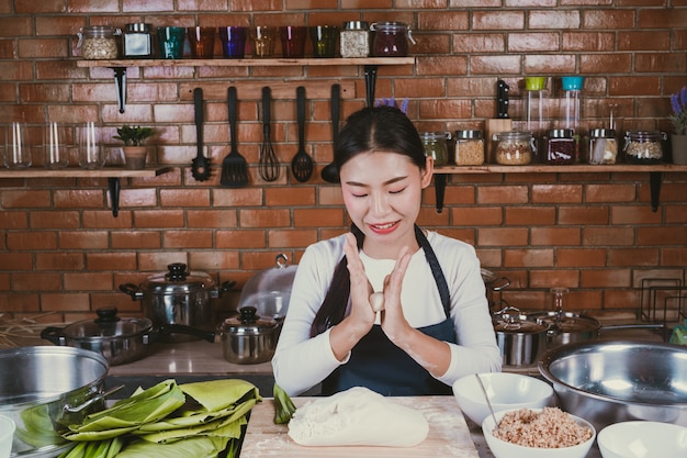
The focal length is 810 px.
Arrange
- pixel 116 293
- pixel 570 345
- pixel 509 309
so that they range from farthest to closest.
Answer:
1. pixel 116 293
2. pixel 509 309
3. pixel 570 345

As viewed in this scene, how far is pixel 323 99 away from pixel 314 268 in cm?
122

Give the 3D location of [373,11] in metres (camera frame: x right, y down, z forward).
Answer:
(0.12, -0.86, 3.19)

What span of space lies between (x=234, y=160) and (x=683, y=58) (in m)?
1.84

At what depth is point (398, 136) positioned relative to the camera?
2.05 m

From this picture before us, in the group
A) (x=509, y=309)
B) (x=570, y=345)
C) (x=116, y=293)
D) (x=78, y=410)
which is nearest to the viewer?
(x=78, y=410)

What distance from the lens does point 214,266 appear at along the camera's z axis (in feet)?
11.0

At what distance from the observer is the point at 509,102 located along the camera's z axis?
3.26 m

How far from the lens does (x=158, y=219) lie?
3342 millimetres

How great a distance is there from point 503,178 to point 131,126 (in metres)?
1.53

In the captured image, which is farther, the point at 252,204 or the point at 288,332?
the point at 252,204

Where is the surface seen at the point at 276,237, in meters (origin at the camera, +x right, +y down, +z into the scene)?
(-0.28, 0.04, 3.34)

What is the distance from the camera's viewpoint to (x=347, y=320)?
74.0 inches

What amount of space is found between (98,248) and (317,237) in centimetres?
91

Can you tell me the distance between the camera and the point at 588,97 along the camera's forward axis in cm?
325

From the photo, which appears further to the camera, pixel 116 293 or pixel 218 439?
pixel 116 293

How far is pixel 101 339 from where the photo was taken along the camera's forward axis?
281cm

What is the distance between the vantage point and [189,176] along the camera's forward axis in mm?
3312

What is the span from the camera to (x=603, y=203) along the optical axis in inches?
130

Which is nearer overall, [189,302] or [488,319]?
[488,319]

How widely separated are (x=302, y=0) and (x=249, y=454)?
215cm

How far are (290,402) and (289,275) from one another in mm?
1573

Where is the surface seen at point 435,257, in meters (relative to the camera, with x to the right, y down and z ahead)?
(0.25, 0.08, 2.24)
